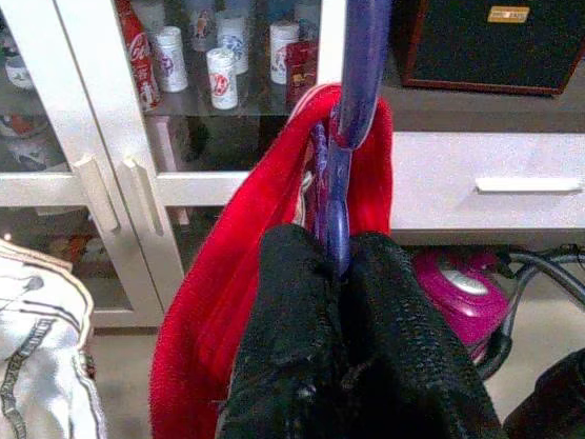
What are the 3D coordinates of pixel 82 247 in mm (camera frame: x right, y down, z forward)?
(-406, 55, 831)

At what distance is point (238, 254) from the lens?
12.2 centimetres

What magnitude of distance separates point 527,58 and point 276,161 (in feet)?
1.927

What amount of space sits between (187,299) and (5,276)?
0.663ft

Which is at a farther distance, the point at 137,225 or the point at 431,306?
the point at 137,225

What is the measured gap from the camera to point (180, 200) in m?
0.685

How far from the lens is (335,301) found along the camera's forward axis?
6.9 centimetres

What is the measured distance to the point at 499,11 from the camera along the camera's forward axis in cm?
53.0

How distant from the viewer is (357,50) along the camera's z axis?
63mm

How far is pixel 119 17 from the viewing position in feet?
1.660

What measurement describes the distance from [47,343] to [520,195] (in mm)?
679

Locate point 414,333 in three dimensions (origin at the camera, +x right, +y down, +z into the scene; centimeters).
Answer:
(1.8, 1.7, 6.3)

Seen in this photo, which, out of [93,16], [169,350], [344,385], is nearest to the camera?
[344,385]

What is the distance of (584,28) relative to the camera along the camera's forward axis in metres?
0.543

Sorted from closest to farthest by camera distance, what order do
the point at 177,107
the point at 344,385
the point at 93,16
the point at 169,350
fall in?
the point at 344,385 → the point at 169,350 → the point at 93,16 → the point at 177,107

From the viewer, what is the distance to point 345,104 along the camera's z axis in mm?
69

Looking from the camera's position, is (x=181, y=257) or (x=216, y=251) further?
(x=181, y=257)

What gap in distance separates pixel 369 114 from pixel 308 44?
1.819ft

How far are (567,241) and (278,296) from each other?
2.837 ft

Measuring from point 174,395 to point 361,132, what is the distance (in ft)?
0.255

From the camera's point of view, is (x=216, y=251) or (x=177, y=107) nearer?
(x=216, y=251)

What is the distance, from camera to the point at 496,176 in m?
0.656

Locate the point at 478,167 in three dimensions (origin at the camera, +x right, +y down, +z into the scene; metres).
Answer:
(0.284, -0.079, 0.643)
